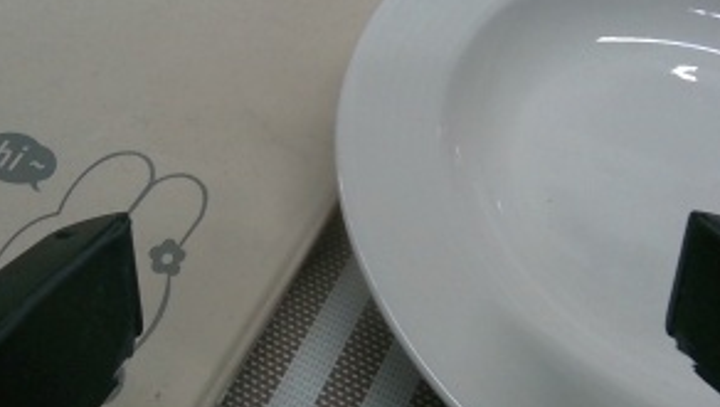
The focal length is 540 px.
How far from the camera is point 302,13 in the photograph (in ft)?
0.698

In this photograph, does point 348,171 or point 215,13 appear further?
point 215,13

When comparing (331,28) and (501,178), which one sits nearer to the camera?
(501,178)

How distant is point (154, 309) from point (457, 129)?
10.4 centimetres

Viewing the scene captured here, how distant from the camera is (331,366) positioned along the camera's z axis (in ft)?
0.489

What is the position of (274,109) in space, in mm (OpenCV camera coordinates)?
(-30, -33, 190)

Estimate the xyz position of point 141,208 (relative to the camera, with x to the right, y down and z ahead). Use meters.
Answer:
(-0.071, 0.002, 0.172)

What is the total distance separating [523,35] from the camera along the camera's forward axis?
0.590 feet

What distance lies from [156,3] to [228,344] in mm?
148

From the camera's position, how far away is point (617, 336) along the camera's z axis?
14.3 centimetres

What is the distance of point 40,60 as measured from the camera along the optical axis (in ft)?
0.675

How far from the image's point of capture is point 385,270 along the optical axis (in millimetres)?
128

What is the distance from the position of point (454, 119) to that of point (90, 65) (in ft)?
0.467

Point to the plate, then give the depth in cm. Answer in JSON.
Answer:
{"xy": [632, 149], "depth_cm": 17.2}

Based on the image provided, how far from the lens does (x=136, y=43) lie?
20.8 cm

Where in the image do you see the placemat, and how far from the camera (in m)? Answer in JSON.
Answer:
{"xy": [324, 393], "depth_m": 0.146}

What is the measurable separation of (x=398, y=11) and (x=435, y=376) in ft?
0.365

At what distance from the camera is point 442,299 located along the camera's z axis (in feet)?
0.414

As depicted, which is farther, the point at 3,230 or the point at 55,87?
the point at 55,87
